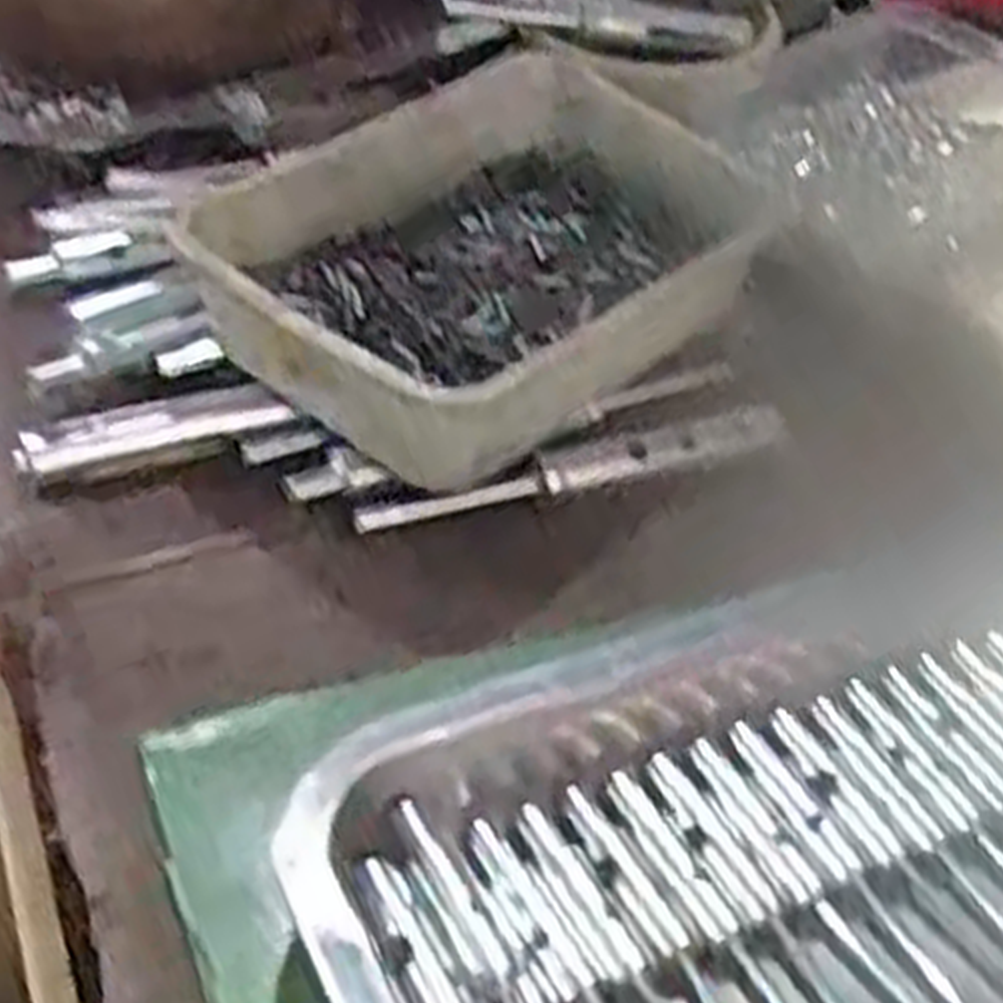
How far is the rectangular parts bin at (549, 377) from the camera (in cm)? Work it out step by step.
Edges: (253, 378), (733, 162)
Physical size ≈ 17.4 cm
Size in the image = √((733 - 253)² + (378 - 162)²) = 526 px
Focal length ≈ 1580 px
Depth = focal length × physical size / size in the image = 1580 × 17.4 / 526 = 52.3 cm
